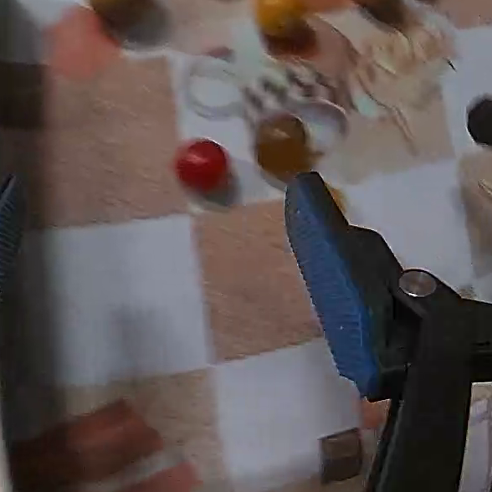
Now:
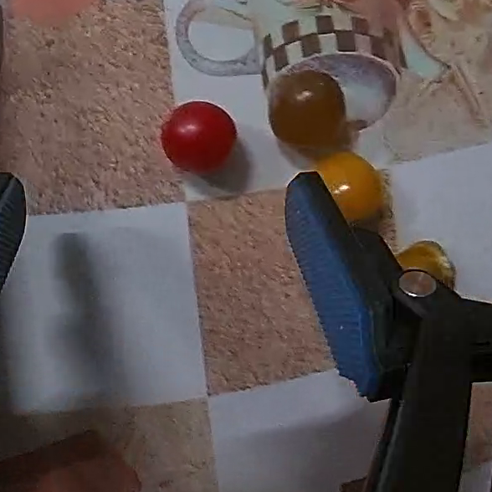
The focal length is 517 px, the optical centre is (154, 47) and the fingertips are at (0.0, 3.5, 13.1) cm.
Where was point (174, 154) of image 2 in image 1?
[181, 178]
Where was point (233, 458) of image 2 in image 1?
[235, 417]
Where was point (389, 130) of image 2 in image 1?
[343, 159]
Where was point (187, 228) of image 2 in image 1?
[191, 234]
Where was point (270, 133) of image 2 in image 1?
[253, 162]
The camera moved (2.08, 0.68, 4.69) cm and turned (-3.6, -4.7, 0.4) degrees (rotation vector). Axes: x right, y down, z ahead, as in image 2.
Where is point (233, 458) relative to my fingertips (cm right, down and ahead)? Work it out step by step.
Same point in image 1: (235, 417)
Lens distortion: too large to triangulate
Depth ≈ 12.1 cm
Right of the camera ≈ 2.4 cm
Down from the camera ≈ 12.7 cm
Offset = (right, down, depth) − fingertips = (2.4, 12.7, 12.1) − (0.0, 3.5, 13.1) = (2.4, 9.2, -1.0) cm
Would the fingertips close on that exact spot? no
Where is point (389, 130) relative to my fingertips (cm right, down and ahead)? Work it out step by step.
Same point in image 1: (343, 159)
Lens distortion: too large to triangulate
Depth ≈ 15.2 cm
Right of the camera ≈ 7.5 cm
Down from the camera ≈ 2.7 cm
Offset = (right, down, depth) − fingertips = (7.5, 2.7, 15.2) − (0.0, 3.5, 13.1) = (7.5, -0.8, 2.1) cm
Would the fingertips close on that exact spot? no
